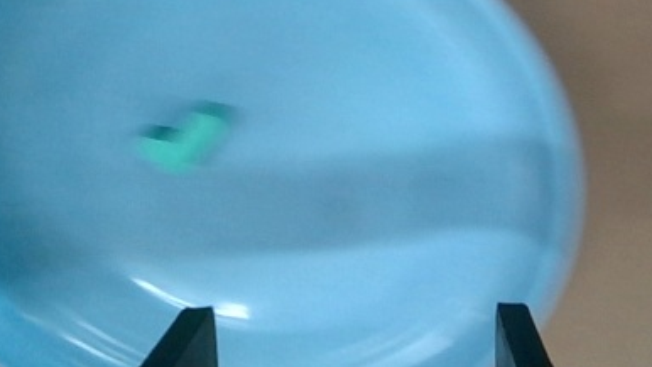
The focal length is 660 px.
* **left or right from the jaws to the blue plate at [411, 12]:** right
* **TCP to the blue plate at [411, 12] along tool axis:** 31 mm
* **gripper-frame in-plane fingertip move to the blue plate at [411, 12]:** 14 mm to the right / 81 mm up
